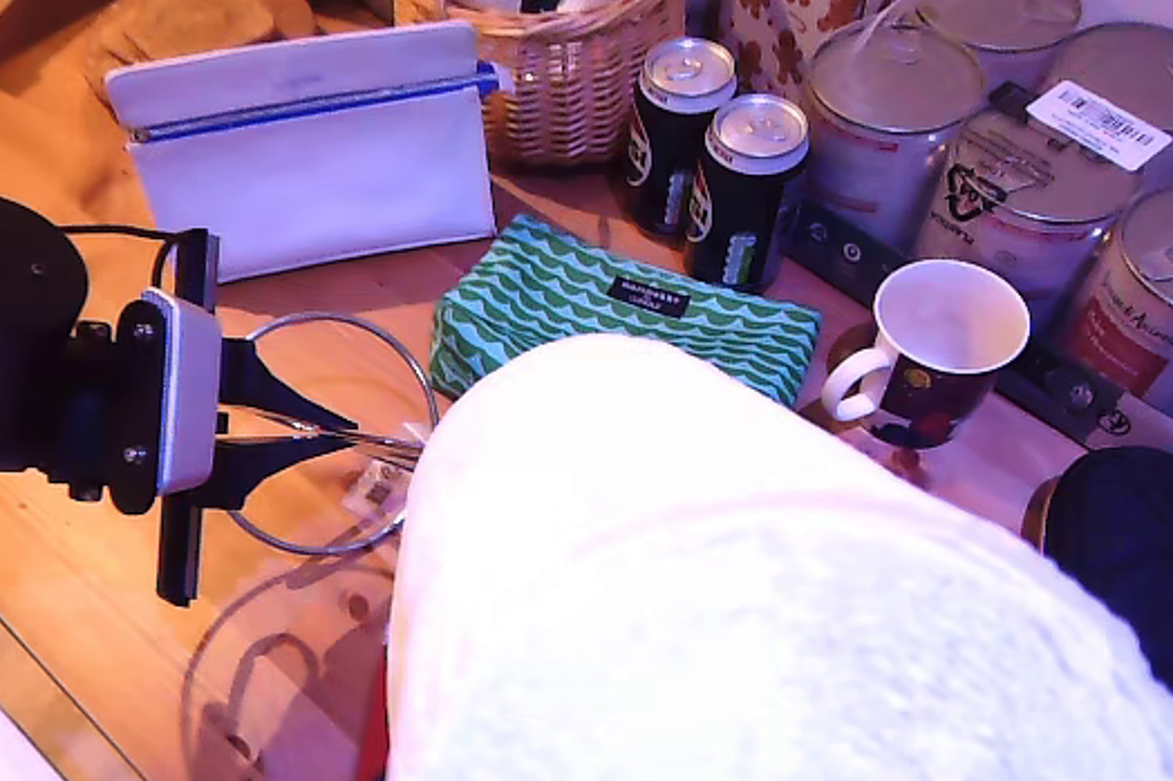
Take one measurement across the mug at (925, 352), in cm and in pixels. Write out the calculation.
Physical span ≈ 6.8 cm
Edges: (878, 325), (989, 389)
Span in pixels = √((989 − 878)² + (389 − 325)²) = 128 px
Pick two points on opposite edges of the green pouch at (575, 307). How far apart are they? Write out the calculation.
Physical span ≈ 23.7 cm
Edges: (439, 304), (817, 314)
Span in pixels = √((817 − 439)² + (314 − 304)²) = 378 px
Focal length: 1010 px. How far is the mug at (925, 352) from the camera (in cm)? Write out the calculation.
Distance from the camera = focal length × physical span ÷ span in pixels = 1010 × 6.8 ÷ 128 = 53.7 cm
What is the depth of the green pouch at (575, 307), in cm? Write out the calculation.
Distance from the camera = focal length × physical span ÷ span in pixels = 1010 × 23.7 ÷ 378 = 63.3 cm
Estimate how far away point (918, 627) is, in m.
0.084
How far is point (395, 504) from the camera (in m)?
0.605
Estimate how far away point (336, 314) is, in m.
0.686
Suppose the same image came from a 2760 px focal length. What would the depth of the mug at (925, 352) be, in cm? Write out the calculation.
Distance from the camera = focal length × physical span ÷ span in pixels = 2760 × 6.8 ÷ 128 = 146.6 cm
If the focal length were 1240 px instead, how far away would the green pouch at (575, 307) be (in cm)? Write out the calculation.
Distance from the camera = focal length × physical span ÷ span in pixels = 1240 × 23.7 ÷ 378 = 77.7 cm
